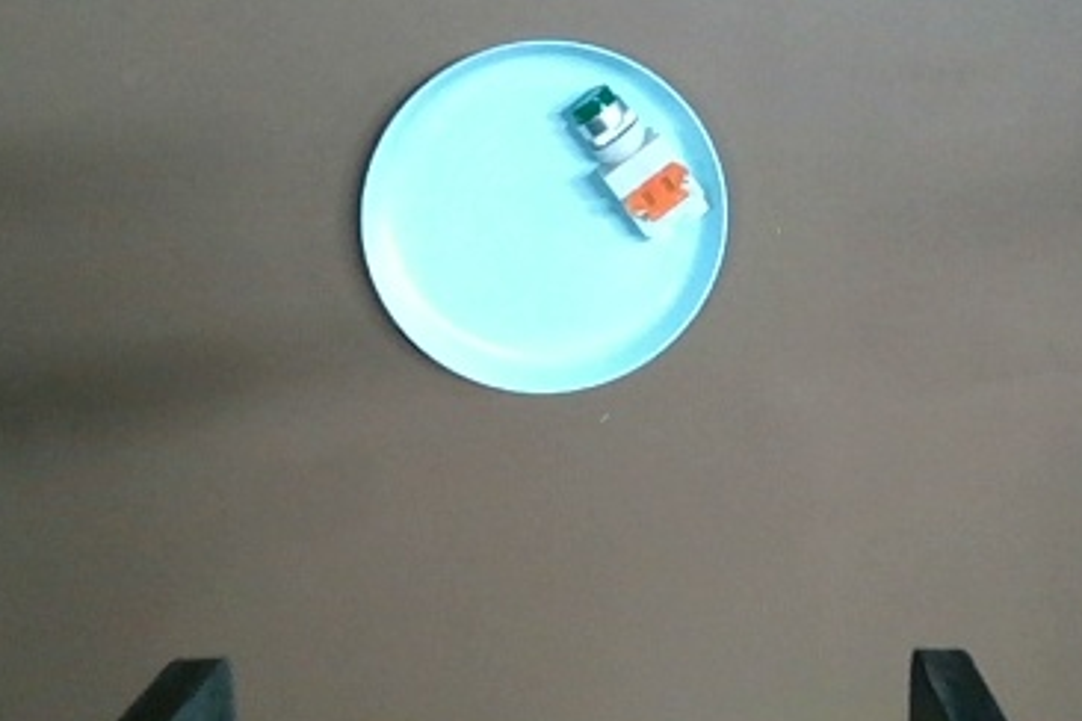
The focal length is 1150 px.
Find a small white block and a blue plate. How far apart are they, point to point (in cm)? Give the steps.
Small white block: pixel (637, 163), depth: about 56.6 cm
Blue plate: pixel (468, 267), depth: about 59.1 cm
Gap across the image: about 10.1 cm
Depth gap = 59.1 - 56.6 = 2.5 cm
Total distance = sqrt(gap across the image^2 + depth gap^2) = sqrt(10.1^2 + 2.5^2) = 10.4 cm
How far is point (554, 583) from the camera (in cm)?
65.4
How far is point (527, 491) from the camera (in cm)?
63.6
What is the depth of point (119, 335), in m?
0.577
